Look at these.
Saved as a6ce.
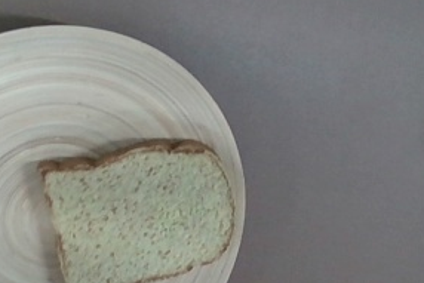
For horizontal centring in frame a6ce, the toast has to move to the right.
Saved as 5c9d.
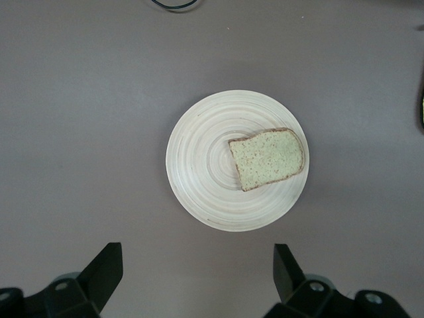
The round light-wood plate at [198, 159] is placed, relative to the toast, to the left in this shot.
